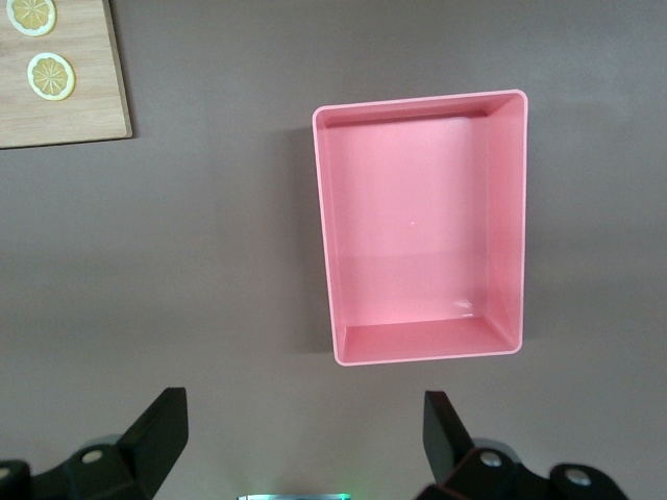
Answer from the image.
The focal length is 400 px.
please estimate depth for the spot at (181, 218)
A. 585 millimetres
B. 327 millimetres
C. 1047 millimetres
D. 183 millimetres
A.
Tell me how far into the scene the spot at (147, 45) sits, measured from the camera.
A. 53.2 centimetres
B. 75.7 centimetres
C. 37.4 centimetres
A.
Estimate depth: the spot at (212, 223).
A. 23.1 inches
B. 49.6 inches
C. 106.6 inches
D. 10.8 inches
A.
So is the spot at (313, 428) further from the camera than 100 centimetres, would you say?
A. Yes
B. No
B.
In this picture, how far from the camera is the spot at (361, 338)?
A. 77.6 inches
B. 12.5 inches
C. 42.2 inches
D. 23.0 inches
D.
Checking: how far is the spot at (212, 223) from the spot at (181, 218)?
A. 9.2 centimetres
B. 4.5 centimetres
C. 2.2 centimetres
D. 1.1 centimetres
B.
